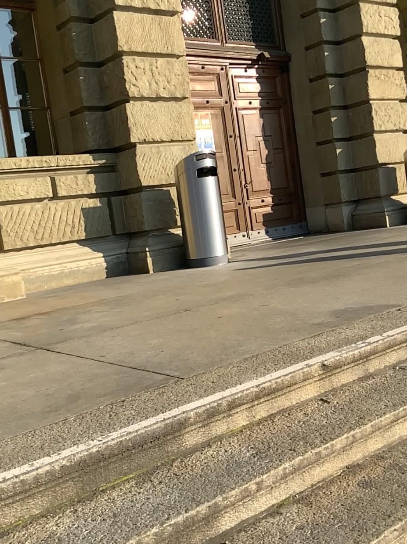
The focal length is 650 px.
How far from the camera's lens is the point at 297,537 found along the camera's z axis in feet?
5.96

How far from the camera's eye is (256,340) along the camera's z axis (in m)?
3.00

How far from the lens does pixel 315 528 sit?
185cm

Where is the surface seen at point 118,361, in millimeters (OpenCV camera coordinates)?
(-366, 387, 2847)

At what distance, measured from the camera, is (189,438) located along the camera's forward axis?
7.21 ft

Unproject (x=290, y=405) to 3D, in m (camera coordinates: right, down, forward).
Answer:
(0.32, 0.49, 2.43)

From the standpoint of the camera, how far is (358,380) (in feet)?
8.65

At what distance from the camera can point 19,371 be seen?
2807 mm

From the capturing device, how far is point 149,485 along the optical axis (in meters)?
1.94

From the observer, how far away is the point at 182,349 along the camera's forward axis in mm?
2972

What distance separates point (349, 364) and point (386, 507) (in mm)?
856

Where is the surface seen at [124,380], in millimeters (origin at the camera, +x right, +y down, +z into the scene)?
(-307, 423, 2581)

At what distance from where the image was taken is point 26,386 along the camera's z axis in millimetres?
2589
